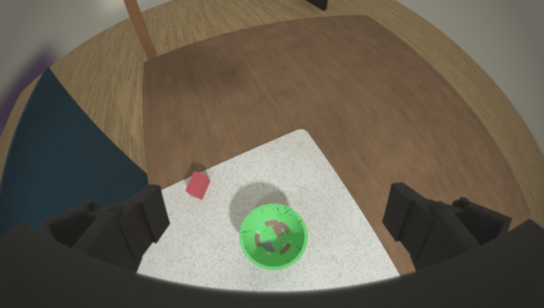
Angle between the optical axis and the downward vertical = 29 degrees
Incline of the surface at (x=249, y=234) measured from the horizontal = 60 degrees
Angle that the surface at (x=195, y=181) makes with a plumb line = 90 degrees
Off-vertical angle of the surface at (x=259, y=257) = 29 degrees
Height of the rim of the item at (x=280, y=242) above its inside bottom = 3.7 centimetres
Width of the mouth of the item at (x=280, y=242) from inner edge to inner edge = 8.6 centimetres
